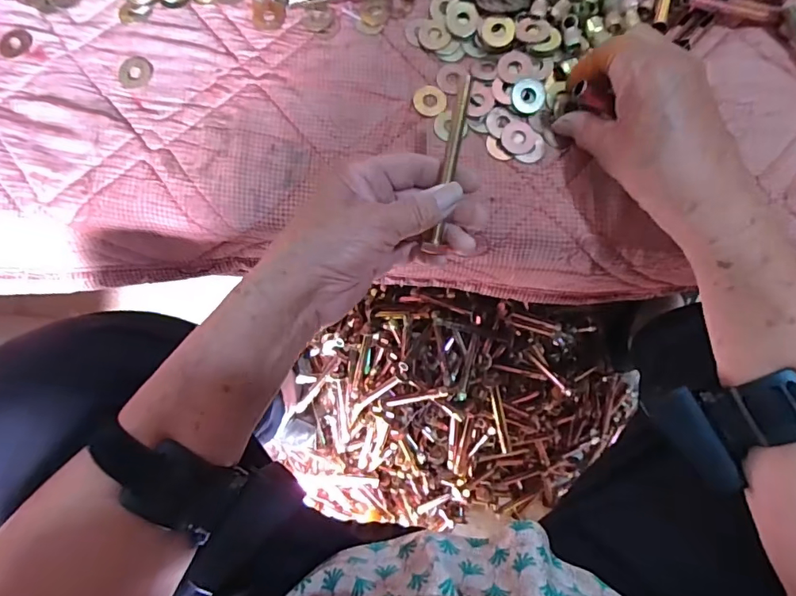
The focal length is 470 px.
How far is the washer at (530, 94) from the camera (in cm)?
33.9
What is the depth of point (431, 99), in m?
0.346
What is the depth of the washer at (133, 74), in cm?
35.7
